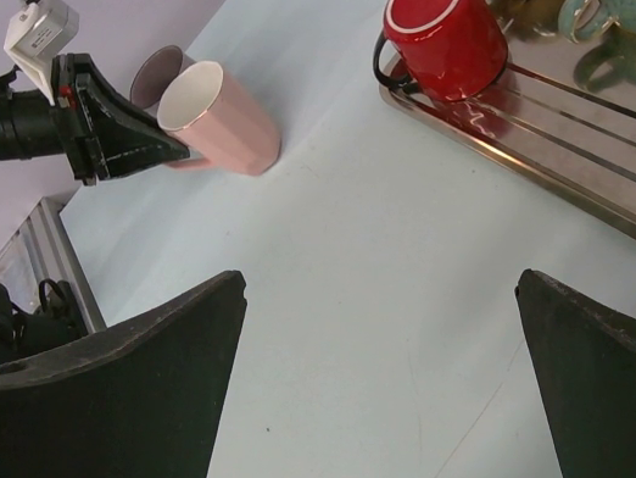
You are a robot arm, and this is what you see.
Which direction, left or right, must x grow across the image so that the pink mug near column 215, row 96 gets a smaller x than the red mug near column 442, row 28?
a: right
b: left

a

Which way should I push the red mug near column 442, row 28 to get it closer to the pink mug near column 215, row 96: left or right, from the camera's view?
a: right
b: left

b

